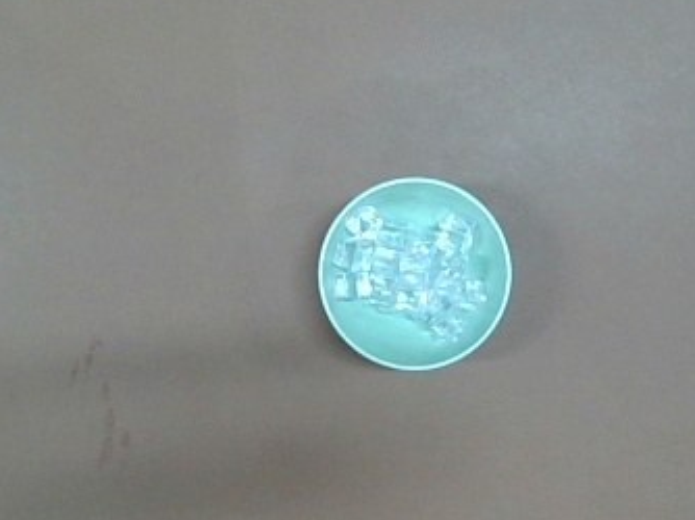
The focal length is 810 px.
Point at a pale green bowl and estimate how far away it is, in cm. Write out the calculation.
Pixel: (388, 338)
Opposite edges: (415, 177), (415, 369)
Span in the image = 369 - 177 = 192 px
True span ≈ 13.6 cm
Depth = focal length · true span / span in the image = 810 · 13.6 / 192 = 57.4 cm
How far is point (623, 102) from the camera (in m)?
0.59
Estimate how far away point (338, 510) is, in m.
0.65
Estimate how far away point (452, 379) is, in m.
0.63
